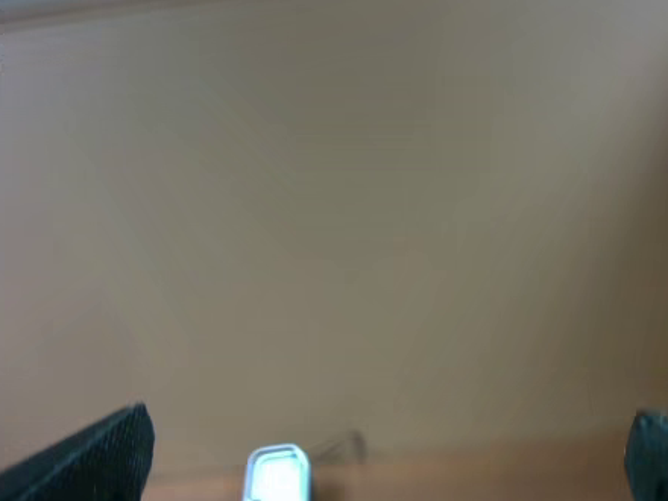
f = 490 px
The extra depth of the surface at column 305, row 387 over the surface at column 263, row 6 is 19 cm.
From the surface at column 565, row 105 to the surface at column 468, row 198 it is 18 cm.
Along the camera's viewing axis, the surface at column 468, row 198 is 68 cm out.
